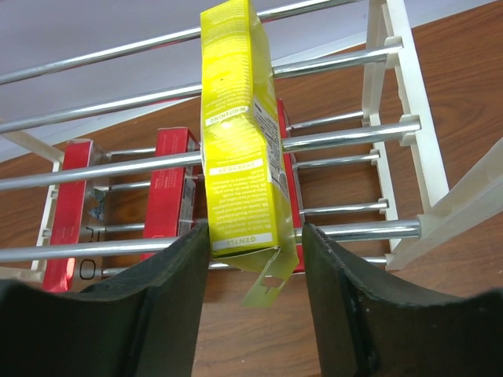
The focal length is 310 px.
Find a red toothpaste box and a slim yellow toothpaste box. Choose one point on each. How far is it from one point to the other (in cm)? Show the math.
Red toothpaste box: at (170, 204), depth ~ 33.3 cm
Slim yellow toothpaste box: at (252, 237), depth ~ 13.3 cm
Gap across the image ~ 9.2 cm
Depth gap = 33.3 - 13.3 = 20.0 cm
Total distance = sqrt(gap across the image**2 + depth gap**2) = sqrt(9.2**2 + 20.0**2) = 22.0 cm
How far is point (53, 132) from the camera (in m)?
0.525
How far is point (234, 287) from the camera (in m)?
0.365
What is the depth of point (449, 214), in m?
0.129
